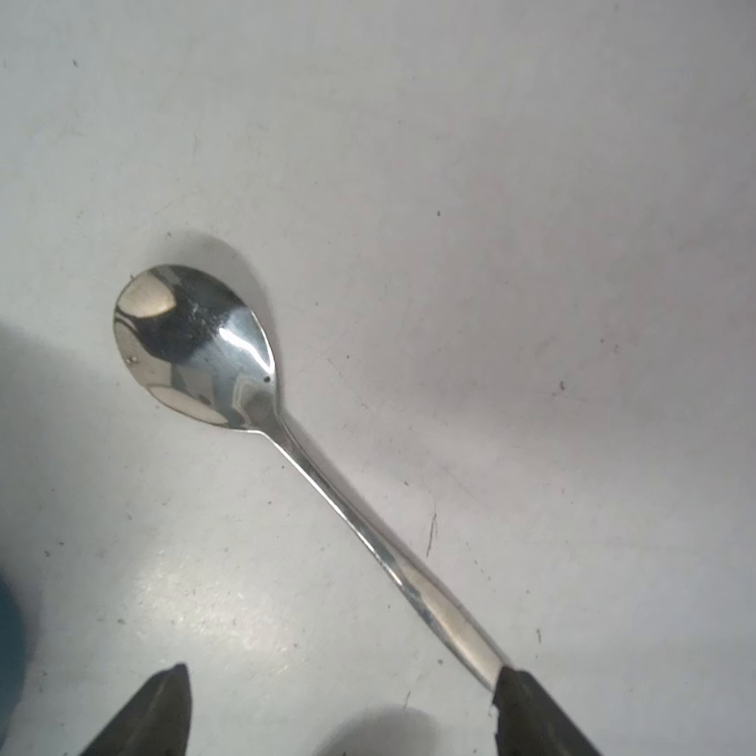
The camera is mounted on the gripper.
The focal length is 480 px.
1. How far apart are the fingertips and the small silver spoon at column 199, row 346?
Distance from the claw tips to the small silver spoon at column 199, row 346 is estimated at 90mm.
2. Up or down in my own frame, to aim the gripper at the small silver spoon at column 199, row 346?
In the end effector's frame, the vertical direction toward the small silver spoon at column 199, row 346 is up.
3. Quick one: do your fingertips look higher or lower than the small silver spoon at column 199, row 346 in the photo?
The fingertips are lower in the photo.
